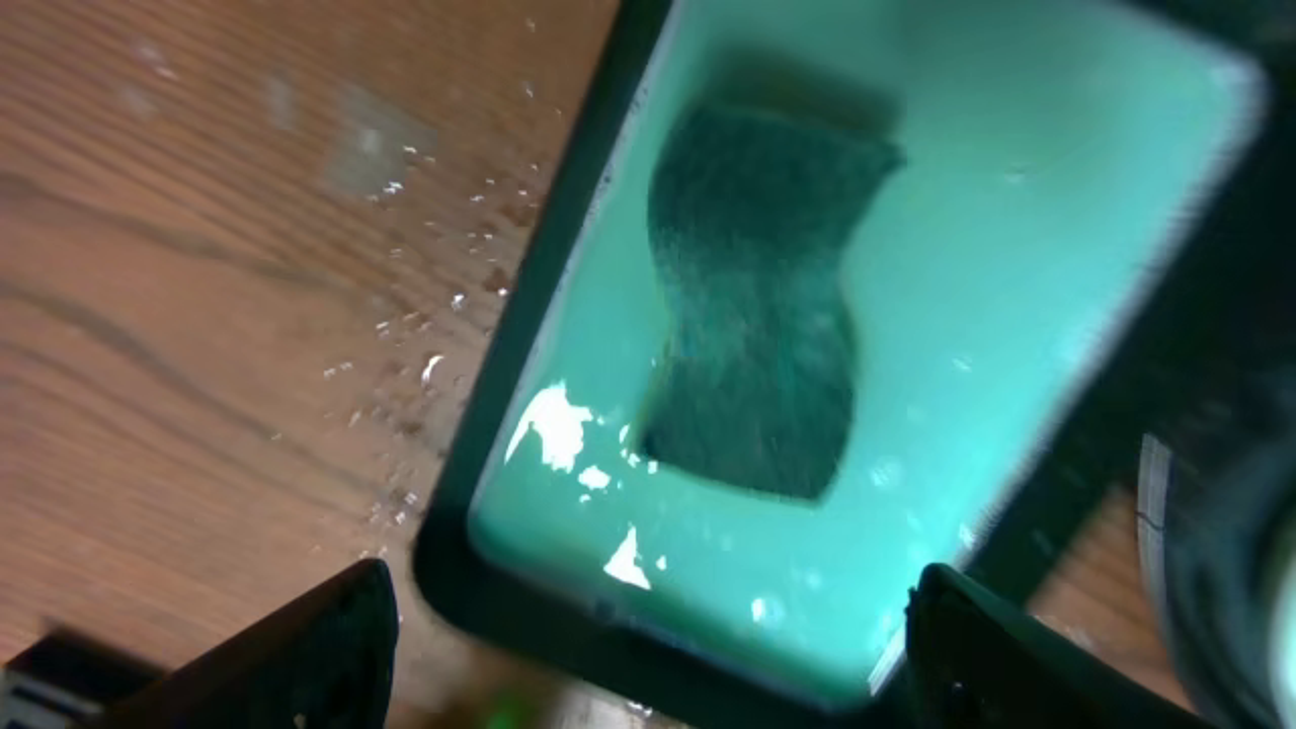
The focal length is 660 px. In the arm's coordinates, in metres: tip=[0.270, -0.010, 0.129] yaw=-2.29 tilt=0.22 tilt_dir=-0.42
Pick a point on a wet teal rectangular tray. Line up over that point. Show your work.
Wet teal rectangular tray: at (669, 584)
Going straight down, the gripper lands at: (673, 381)
Gap right in the picture ≈ 0.001 m
Gap up in the picture ≈ -0.087 m
Picture right, in the arm's axes = (cos(yaw), sin(yaw)) = (cos(-2.29), sin(-2.29)) = (-0.659, -0.752)
Picture up, in the arm's axes = (-sin(yaw), cos(yaw)) = (0.752, -0.659)
Move = gap right × picture right + gap up × picture up = 0.001 × (-0.659, -0.752) + (-0.087) × (0.752, -0.659) = (-0.066, 0.057) m
New position = tip + move = (0.270, -0.010) + (-0.066, 0.057) = (0.204, 0.047) m
Length of the move = √((-0.066)² + 0.057²) = 0.087 m
Lined up to begin with (within 0.02 m)? 0.087 ≥ 0.02, so no
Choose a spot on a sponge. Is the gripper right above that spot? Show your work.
Sponge: at (766, 175)
Going straight down, the gripper lands at: (673, 381)
Gap right in the picture ≈ 0.028 m
Gap up in the picture ≈ 0.064 m
Picture right, in the arm's axes = (cos(yaw), sin(yaw)) = (cos(-2.29), sin(-2.29)) = (-0.659, -0.752)
Picture up, in the arm's axes = (-sin(yaw), cos(yaw)) = (0.752, -0.659)
Move = gap right × picture right + gap up × picture up = 0.028 × (-0.659, -0.752) + 0.064 × (0.752, -0.659) = (0.030, -0.063) m
New position = tip + move = (0.270, -0.010) + (0.030, -0.063) = (0.300, -0.073) m
Length of the move = √(0.030² + (-0.063)²) = 0.070 m
Lined up (within 0.02 m)? 0.070 ≥ 0.02, so no
